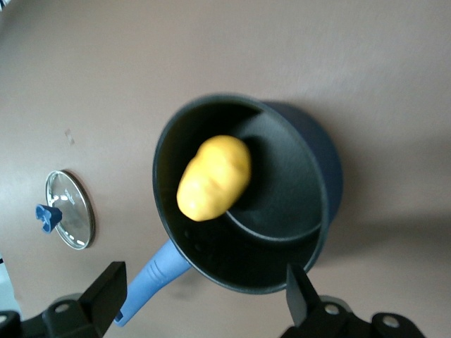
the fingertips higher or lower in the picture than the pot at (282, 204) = lower
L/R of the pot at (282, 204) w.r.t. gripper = right
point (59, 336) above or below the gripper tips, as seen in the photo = below
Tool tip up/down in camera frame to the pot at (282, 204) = up
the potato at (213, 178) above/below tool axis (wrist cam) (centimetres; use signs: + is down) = -4.1
